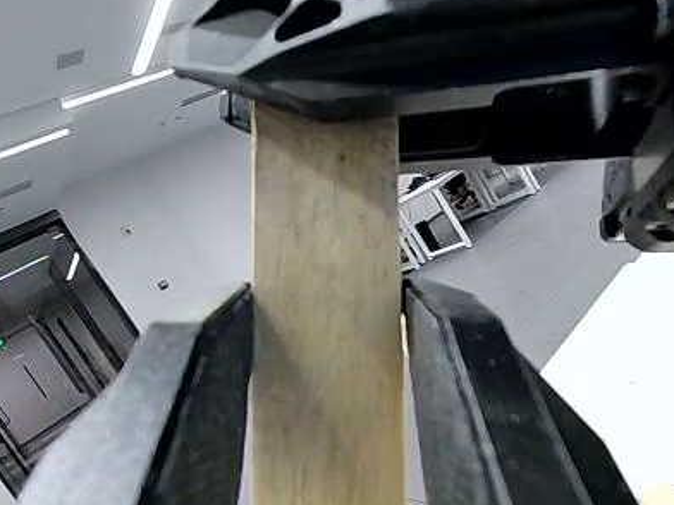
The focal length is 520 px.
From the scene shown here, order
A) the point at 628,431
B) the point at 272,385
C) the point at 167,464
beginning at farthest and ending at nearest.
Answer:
the point at 628,431 → the point at 272,385 → the point at 167,464

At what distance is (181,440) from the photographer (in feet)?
0.199

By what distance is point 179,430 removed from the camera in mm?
61

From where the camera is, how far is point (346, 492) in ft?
0.300

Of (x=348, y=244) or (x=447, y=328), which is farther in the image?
(x=348, y=244)

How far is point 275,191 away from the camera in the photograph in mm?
102

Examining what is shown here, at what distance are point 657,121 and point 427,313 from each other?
0.052 metres

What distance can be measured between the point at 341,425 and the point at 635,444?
361 millimetres

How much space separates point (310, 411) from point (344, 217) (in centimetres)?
3.7

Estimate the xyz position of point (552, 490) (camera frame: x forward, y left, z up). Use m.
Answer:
(0.053, -0.023, -0.025)

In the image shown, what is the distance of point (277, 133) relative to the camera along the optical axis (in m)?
0.104

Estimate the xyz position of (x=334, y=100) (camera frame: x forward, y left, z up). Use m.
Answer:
(0.093, 0.000, 0.027)

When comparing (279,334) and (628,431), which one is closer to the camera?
(279,334)

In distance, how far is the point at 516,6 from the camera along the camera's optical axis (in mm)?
77

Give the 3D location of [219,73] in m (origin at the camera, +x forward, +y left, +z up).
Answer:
(0.098, 0.021, 0.033)

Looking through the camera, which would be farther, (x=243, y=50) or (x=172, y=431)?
(x=243, y=50)

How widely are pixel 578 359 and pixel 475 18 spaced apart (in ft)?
1.664

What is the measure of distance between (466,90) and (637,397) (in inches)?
16.35

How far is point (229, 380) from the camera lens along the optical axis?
8.1 cm

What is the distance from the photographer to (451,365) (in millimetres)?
67

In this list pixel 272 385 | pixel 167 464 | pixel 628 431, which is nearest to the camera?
pixel 167 464

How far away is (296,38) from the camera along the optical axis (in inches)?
3.51

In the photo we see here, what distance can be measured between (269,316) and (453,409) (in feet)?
0.138
